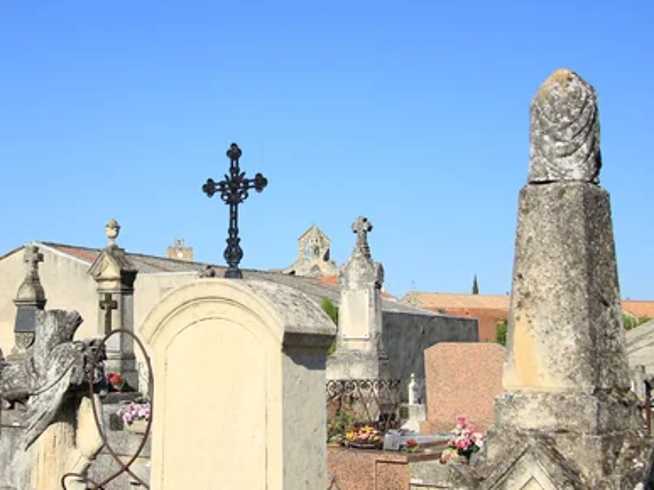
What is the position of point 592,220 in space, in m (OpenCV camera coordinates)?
(1.54, -0.14, 6.06)

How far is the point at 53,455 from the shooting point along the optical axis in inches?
375

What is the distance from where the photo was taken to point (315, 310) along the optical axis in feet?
19.7

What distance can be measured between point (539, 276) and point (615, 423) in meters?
0.93

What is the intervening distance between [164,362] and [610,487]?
2628mm

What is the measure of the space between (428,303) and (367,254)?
6073 centimetres

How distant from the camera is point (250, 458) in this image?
18.7ft

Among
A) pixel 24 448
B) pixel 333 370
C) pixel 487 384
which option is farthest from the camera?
pixel 333 370

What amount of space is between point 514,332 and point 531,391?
0.37m

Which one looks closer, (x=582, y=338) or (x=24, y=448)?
(x=582, y=338)

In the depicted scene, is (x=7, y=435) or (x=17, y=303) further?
(x=17, y=303)

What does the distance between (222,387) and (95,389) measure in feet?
14.8

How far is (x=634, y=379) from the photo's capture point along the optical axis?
15676mm

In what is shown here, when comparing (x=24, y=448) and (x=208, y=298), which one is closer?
(x=208, y=298)

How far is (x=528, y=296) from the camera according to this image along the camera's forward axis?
20.1ft

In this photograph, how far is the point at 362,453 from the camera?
9380mm

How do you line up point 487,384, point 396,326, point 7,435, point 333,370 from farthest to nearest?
1. point 396,326
2. point 333,370
3. point 487,384
4. point 7,435

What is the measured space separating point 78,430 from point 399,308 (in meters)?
27.8

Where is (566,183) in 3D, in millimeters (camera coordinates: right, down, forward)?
(1405, -363, 6091)

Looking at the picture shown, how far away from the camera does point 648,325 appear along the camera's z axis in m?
37.7

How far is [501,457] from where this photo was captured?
5941mm

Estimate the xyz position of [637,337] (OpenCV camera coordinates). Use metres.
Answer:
(10.71, 3.18, 36.11)

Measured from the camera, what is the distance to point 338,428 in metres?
11.6
